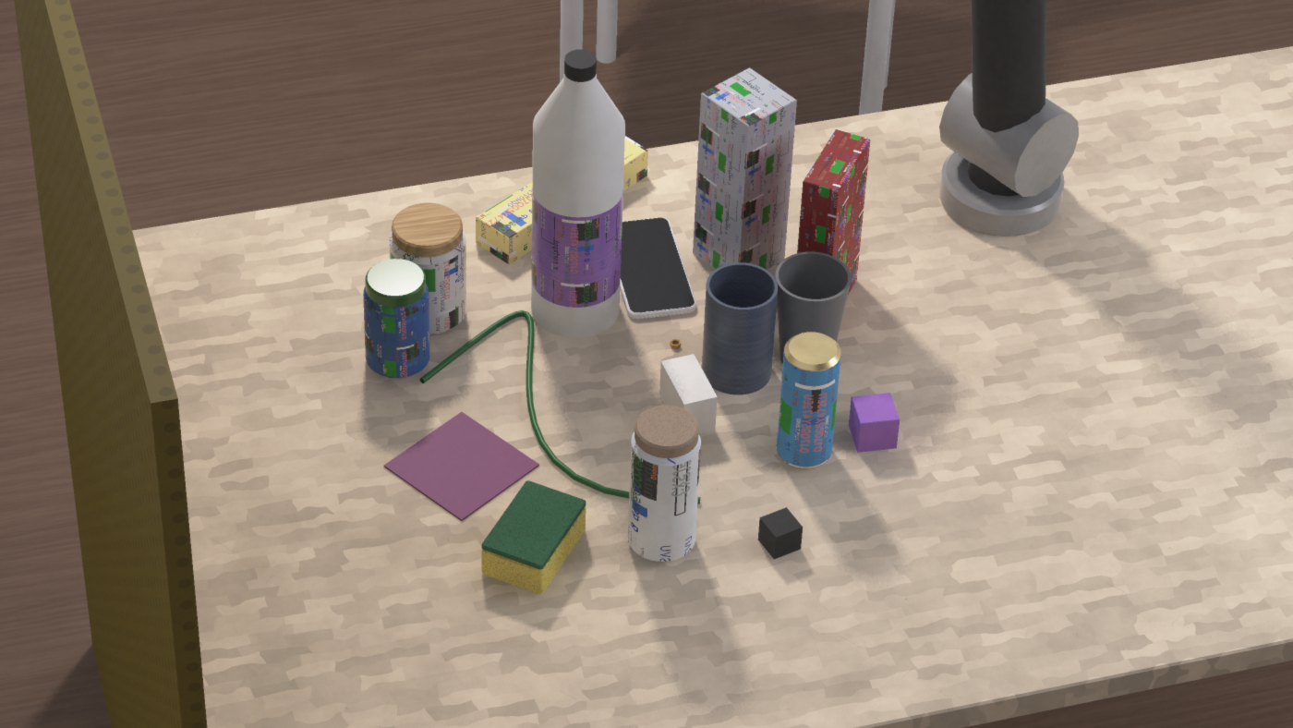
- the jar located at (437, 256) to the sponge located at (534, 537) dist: 34 centimeters
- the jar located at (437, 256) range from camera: 318 centimeters
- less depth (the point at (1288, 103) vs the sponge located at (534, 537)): the sponge located at (534, 537)
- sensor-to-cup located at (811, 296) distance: 322 centimeters
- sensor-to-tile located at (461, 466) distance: 310 centimeters
